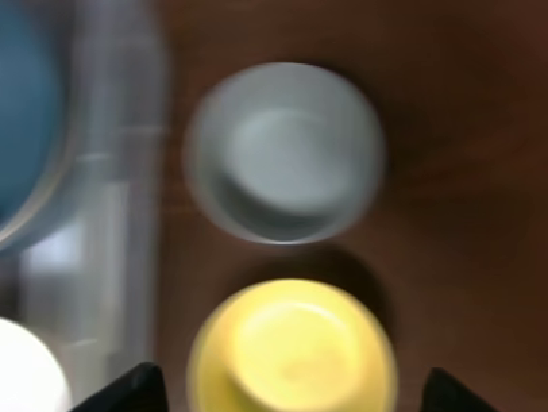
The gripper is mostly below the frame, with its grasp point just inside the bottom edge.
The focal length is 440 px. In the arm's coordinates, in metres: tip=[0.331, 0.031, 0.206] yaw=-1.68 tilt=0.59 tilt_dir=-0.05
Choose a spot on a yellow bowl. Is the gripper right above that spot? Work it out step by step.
Yellow bowl: pixel (293, 377)
Spot straight below the gripper: (302, 340)
Error right in the picture ≈ -0.006 m
Error up in the picture ≈ -0.026 m
Picture right, in the arm's axes = (cos(yaw), sin(yaw)) = (cos(-1.68), sin(-1.68)) = (-0.109, -0.994)
Picture up, in the arm's axes = (-sin(yaw), cos(yaw)) = (0.994, -0.109)
Move = error right × picture right + error up × picture up = -0.006 × (-0.109, -0.994) + (-0.026) × (0.994, -0.109) = (-0.025, 0.009) m
New position = tip + move = (0.331, 0.031) + (-0.025, 0.009) = (0.306, 0.040) m
Length of the move = √((-0.025)² + 0.009²) = 0.027 m
Lined up (within 0.02 m)? 0.027 ≥ 0.02, so no
